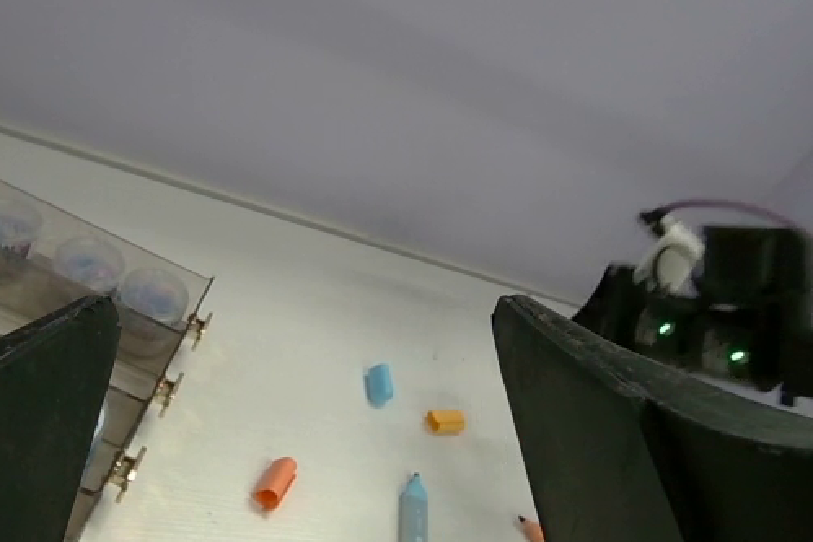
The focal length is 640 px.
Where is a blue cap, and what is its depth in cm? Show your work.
Position in the image: (380, 383)
Endpoints: (378, 365), (378, 406)
Apparent size = 406 - 365 = 41 px
True size: about 4.3 cm
Depth = focal length * true size / apparent size = 640 * 4.3 / 41 = 67.1 cm
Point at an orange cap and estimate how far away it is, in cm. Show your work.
Position in the image: (279, 479)
Endpoints: (262, 504), (289, 458)
Apparent size = sqrt((289 - 262)^2 + (504 - 458)^2) = 53 px
True size: about 4.1 cm
Depth = focal length * true size / apparent size = 640 * 4.1 / 53 = 49.5 cm
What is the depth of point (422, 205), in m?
0.911
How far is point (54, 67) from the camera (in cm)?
72.1
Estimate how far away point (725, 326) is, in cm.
46.6
